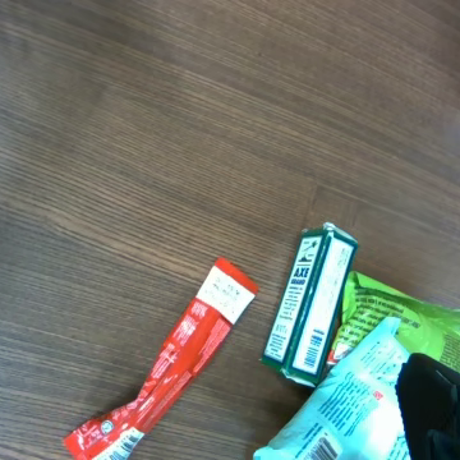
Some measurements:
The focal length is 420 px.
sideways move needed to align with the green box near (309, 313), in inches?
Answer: About 2.8 inches to the right.
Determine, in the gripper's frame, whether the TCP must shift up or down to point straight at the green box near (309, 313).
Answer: Shift down.
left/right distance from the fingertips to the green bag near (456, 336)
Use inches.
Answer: Probably 7.0 inches to the right.
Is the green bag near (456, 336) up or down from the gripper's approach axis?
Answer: Shift down.
